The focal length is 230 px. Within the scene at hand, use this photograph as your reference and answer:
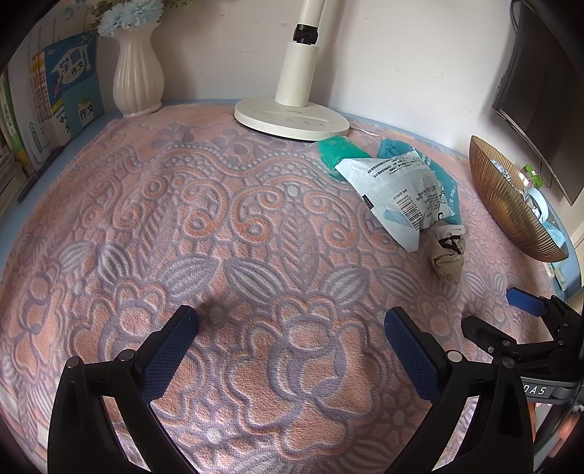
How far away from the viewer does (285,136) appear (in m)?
0.226

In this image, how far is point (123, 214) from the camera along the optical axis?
136 mm

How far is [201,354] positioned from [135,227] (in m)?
0.100

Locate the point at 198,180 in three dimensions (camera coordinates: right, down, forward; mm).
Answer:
(-76, -52, 171)

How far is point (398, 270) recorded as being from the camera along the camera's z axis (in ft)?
0.494

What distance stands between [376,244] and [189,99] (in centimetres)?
40.8

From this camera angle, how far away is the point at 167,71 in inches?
10.74

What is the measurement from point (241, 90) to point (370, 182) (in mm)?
325

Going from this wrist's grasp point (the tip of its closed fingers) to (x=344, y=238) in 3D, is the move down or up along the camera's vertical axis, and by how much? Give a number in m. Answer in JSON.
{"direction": "up", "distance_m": 0.039}

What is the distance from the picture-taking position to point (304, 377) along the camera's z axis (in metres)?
0.100

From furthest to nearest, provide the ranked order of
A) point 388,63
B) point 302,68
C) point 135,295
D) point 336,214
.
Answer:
point 388,63
point 302,68
point 336,214
point 135,295

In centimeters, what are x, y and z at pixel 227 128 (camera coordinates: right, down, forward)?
(-7.2, -13.4, 23.1)

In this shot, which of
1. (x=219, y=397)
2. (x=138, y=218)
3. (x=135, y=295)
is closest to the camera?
(x=219, y=397)

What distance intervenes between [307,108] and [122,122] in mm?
286

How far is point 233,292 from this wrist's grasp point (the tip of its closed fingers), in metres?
0.033

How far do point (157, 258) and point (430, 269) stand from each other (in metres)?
0.202

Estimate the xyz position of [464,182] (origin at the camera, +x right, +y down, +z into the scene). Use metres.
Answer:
(0.285, -0.099, 0.272)

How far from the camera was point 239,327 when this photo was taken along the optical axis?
0.112 m

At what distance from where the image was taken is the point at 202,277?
125mm

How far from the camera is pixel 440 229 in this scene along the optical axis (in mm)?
162

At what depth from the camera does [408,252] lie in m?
0.163

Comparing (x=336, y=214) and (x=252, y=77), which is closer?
(x=336, y=214)

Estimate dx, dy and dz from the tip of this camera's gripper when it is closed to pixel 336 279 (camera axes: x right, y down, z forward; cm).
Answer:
(3.0, -1.2, 0.9)

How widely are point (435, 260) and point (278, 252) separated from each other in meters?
0.123

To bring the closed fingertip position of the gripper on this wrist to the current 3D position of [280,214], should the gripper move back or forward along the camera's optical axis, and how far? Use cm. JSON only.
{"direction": "forward", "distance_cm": 3.5}

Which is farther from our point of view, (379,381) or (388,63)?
(388,63)
